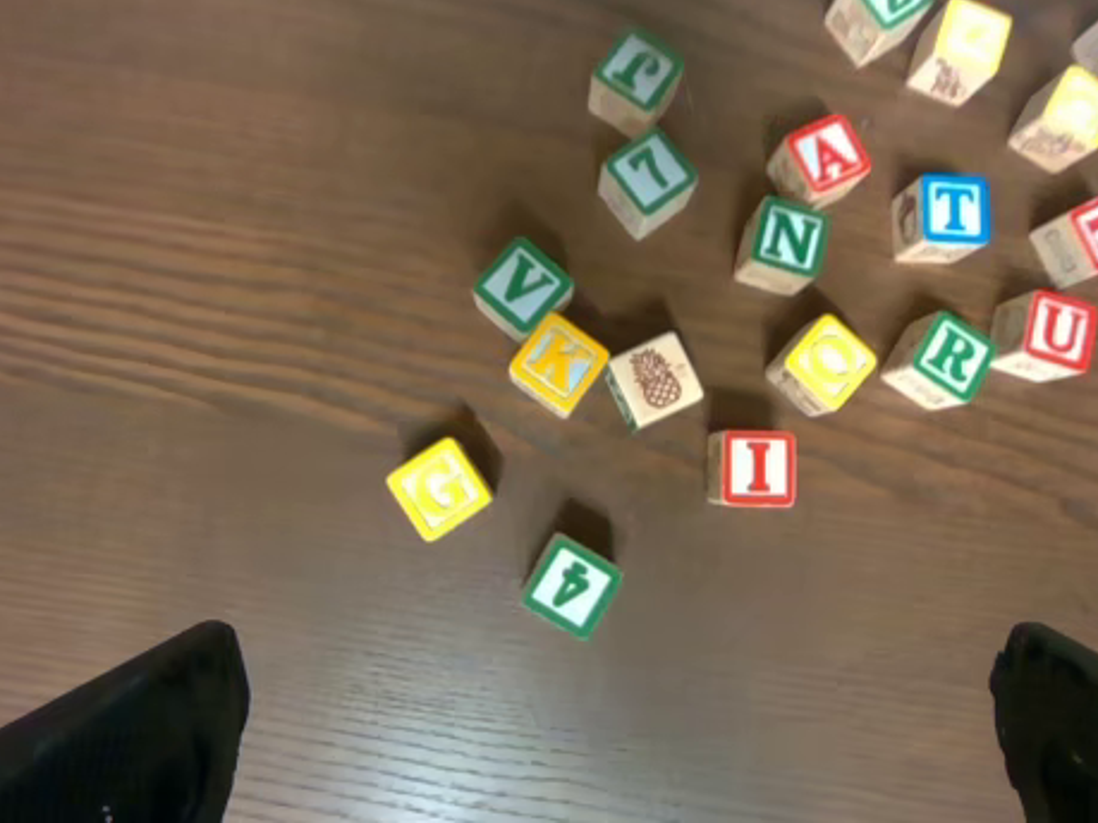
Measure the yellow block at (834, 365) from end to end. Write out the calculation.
Real span ≈ 2.9 cm
Endpoints: (805, 336), (856, 387)
Apparent span = √((856 − 805)² + (387 − 336)²) = 72 px
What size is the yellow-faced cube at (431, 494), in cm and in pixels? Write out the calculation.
Real span ≈ 3.1 cm
Endpoints: (405, 512), (472, 467)
Apparent span = √((472 − 405)² + (512 − 467)²) = 81 px
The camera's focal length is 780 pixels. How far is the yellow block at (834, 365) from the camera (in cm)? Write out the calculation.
Depth = focal length × real span / apparent span = 780 × 2.9 / 72 = 31.4 cm
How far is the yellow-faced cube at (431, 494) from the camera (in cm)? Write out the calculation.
Depth = focal length × real span / apparent span = 780 × 3.1 / 81 = 29.9 cm
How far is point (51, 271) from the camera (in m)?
0.324
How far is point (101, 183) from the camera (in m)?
0.331
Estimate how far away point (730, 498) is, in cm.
30.9
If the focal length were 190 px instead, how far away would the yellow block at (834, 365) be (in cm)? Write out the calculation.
Depth = focal length × real span / apparent span = 190 × 2.9 / 72 = 7.7 cm
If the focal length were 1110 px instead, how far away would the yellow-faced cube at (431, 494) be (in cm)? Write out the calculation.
Depth = focal length × real span / apparent span = 1110 × 3.1 / 81 = 42.5 cm
